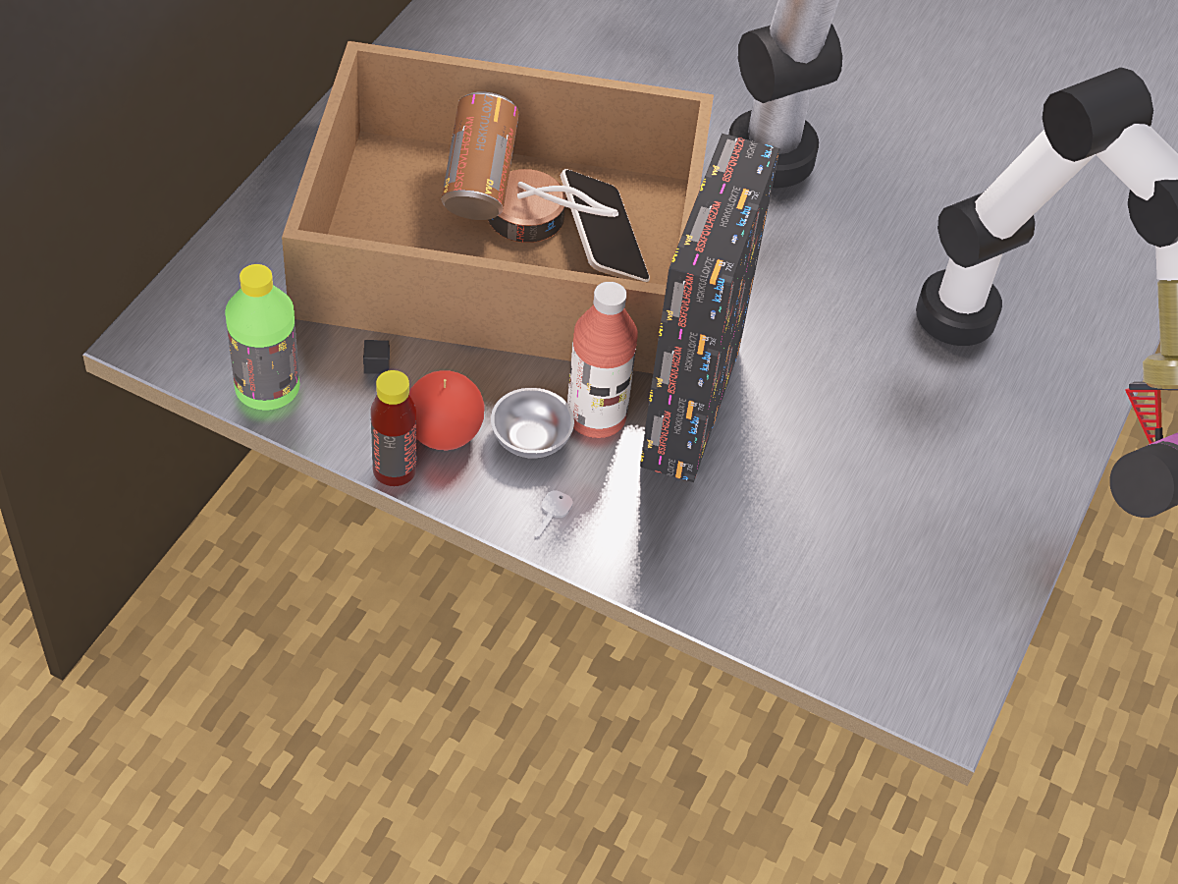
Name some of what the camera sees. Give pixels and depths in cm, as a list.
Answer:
- box (707, 305): 165.0 cm

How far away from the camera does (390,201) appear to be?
6.731 ft

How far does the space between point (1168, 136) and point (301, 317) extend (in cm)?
104.2

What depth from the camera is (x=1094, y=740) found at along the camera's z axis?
2.58 m

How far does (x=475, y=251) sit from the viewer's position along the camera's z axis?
2014 mm

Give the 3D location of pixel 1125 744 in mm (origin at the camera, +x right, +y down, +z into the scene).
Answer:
(736, 414, 2576)

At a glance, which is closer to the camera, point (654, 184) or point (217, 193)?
point (654, 184)

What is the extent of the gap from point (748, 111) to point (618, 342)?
1.587 feet

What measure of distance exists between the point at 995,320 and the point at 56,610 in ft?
4.10

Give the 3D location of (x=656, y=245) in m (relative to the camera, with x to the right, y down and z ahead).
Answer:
(0.073, -0.214, 2.039)

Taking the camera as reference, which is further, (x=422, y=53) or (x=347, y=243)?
(x=422, y=53)

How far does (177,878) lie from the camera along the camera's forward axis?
2.36 metres

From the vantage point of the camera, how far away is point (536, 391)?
186.9cm

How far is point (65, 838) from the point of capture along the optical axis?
2384mm

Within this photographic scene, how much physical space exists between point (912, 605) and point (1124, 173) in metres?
0.44

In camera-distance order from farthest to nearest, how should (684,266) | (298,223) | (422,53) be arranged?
(422,53), (298,223), (684,266)

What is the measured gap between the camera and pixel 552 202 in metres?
2.02

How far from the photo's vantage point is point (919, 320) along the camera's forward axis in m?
1.99
